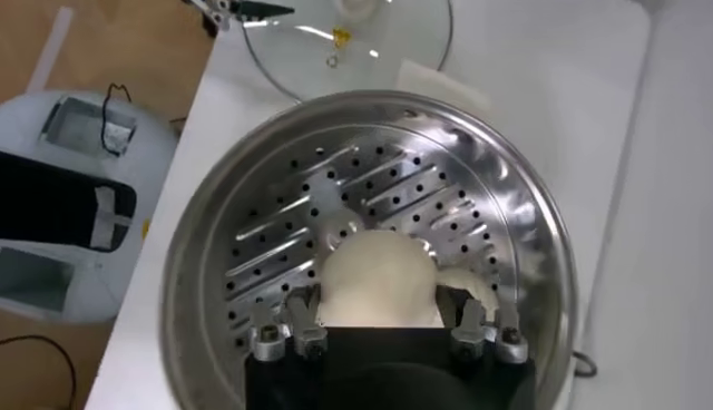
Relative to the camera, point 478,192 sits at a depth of 327 mm.
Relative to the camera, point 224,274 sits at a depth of 305 mm.
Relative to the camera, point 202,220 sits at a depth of 256 mm.
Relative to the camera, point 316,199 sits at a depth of 320 mm.
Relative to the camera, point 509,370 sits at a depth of 139 mm.
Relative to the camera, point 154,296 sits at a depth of 436 mm.
